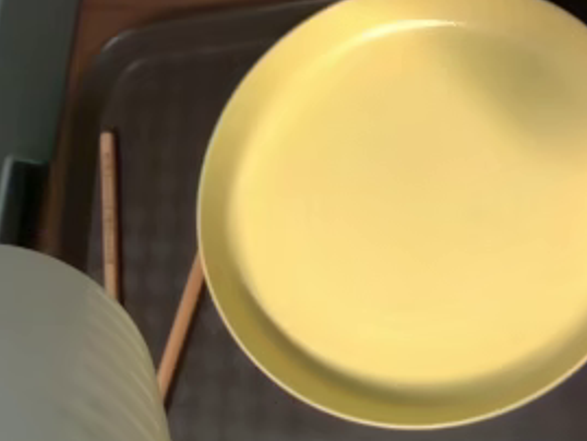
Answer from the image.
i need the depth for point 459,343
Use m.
0.299 m.
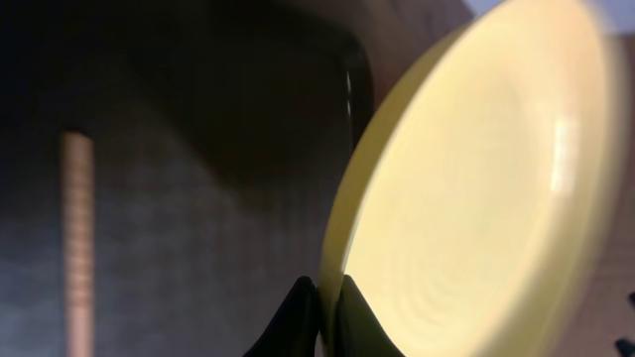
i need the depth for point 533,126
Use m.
0.142 m.
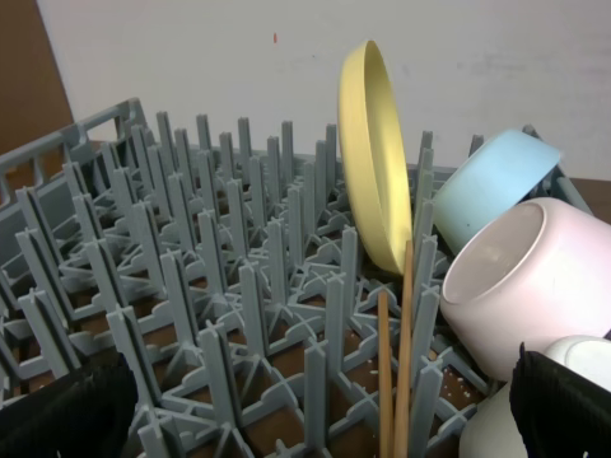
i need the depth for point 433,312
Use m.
0.229 m.
